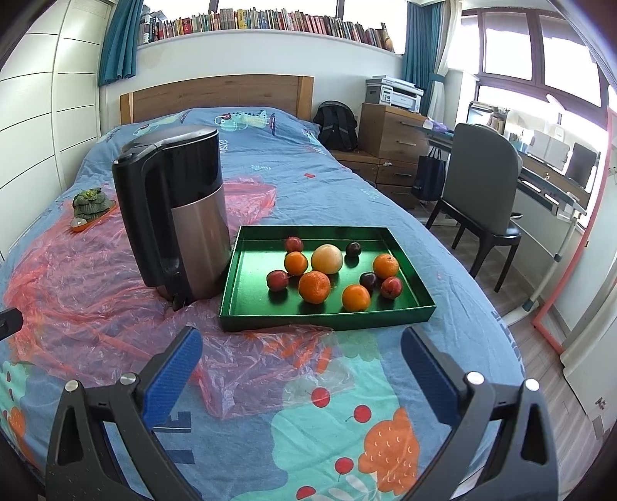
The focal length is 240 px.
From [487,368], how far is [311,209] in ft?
1.629

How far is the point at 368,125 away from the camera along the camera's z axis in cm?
164.6

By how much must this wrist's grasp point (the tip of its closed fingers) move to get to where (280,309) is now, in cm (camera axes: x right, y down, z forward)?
(-3.1, 3.5, 19.7)

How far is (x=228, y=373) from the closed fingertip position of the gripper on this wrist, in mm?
156

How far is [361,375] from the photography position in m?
0.248

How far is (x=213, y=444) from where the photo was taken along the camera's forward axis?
171mm

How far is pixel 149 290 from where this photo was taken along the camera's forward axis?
12.96 inches

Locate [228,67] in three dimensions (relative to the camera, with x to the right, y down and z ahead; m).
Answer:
(-0.550, -1.452, 1.300)

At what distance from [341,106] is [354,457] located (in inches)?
80.39

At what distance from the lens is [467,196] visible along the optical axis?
2.947 ft

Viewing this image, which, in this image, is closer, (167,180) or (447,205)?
(167,180)

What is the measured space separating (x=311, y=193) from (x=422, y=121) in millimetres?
1499

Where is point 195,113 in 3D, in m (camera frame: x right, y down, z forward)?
(-0.632, -0.871, 1.122)

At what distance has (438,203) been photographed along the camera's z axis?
1.101 meters

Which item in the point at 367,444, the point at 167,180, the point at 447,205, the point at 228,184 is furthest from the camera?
the point at 447,205

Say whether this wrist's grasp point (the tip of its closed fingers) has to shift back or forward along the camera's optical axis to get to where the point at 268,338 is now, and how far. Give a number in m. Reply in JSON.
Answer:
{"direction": "forward", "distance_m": 0.138}

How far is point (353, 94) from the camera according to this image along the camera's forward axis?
1610mm

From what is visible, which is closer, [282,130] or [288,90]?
[282,130]

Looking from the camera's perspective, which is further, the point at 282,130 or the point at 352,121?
the point at 352,121

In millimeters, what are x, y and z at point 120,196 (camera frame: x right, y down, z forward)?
(-162, -56, 162)

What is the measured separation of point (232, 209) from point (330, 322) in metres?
0.363

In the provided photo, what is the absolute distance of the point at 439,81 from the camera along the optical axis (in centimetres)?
137.0

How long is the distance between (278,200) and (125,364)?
0.511 meters

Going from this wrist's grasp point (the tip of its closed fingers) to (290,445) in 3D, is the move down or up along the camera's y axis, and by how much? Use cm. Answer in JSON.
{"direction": "down", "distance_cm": 14.6}

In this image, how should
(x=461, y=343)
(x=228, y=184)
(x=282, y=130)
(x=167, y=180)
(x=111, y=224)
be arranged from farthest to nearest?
(x=282, y=130)
(x=228, y=184)
(x=111, y=224)
(x=461, y=343)
(x=167, y=180)

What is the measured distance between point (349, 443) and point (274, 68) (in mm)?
2053

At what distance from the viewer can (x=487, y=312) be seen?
0.316 meters
